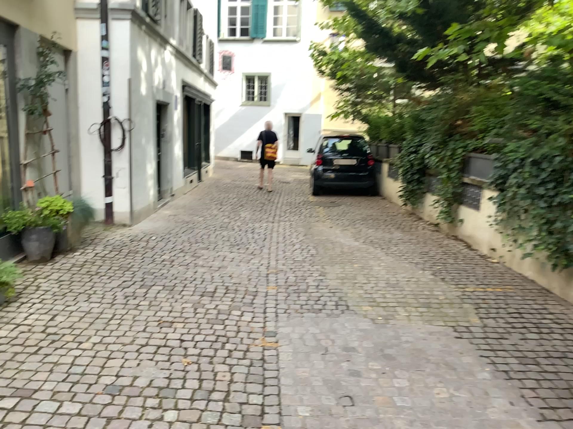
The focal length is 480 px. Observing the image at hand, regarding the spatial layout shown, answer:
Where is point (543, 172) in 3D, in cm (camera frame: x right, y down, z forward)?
(250, -41, 452)

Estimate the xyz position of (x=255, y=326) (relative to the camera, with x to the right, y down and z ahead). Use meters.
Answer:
(-0.20, 0.84, 3.59)

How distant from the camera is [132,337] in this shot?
10.7 ft

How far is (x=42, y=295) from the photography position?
3.91m

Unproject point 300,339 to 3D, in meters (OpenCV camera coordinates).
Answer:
(0.13, 0.89, 3.39)

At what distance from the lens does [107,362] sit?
9.48 feet

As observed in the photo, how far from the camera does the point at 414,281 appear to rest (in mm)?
4844

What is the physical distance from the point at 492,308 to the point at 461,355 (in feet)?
3.72

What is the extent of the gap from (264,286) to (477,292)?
2.04 m

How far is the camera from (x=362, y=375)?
289cm

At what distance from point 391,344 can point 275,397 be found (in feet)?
3.58

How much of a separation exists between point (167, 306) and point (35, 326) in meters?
0.97

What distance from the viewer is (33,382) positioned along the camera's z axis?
8.41 ft

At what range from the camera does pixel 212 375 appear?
2.83 meters

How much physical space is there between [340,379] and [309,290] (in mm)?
1656

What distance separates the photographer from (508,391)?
2.75 m

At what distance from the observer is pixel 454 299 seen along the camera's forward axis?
14.2 ft
